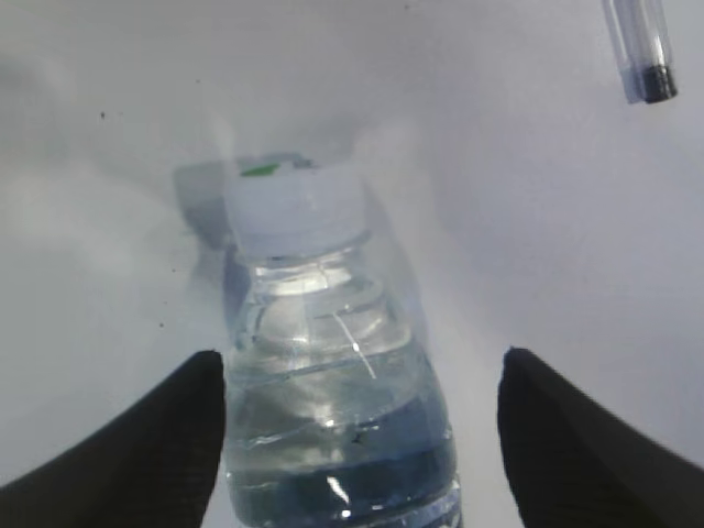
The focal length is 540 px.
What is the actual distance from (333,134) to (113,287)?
0.078 metres

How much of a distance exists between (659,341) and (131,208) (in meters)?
0.168

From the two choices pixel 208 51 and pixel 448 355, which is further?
pixel 448 355

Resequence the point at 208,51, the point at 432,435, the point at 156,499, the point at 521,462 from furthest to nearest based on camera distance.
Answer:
the point at 432,435, the point at 208,51, the point at 521,462, the point at 156,499

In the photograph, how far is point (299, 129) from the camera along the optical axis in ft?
0.494

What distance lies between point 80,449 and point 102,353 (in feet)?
0.304

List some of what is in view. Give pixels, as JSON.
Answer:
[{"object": "bottle", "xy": [331, 385]}]

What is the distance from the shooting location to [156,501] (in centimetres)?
8.3

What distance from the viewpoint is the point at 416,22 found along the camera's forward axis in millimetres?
145

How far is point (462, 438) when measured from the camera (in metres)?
0.181

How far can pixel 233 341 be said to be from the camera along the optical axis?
0.166 m

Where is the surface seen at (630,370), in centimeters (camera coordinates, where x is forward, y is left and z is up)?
(17.7, -9.1, -4.0)

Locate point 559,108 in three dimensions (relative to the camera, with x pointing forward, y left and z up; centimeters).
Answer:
(15.4, -5.8, 3.9)

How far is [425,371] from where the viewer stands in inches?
6.67

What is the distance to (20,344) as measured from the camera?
0.163 m

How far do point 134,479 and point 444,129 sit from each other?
0.381 feet

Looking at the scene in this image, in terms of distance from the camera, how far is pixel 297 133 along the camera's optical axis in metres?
0.151

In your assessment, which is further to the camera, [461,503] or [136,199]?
[461,503]
